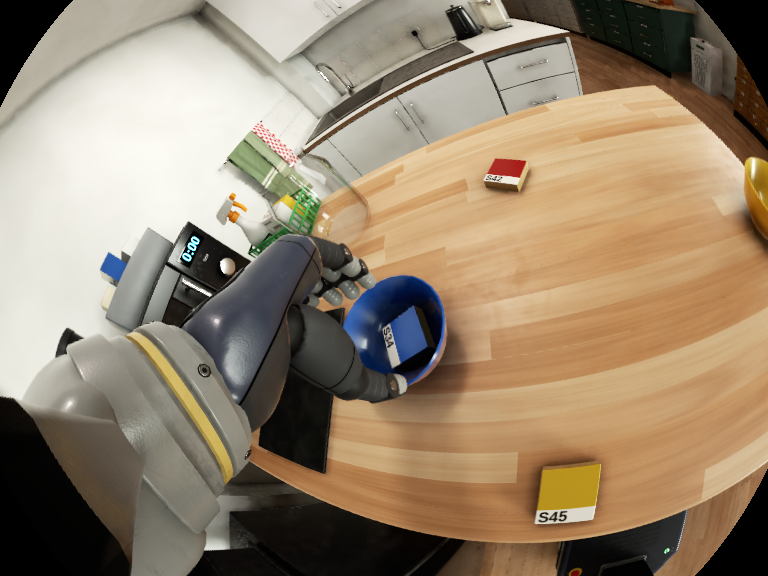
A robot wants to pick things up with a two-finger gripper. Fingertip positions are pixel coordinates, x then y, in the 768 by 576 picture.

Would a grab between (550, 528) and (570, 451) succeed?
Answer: Yes

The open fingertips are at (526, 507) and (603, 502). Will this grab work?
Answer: Yes

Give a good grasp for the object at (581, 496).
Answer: [[528, 493], [605, 486]]

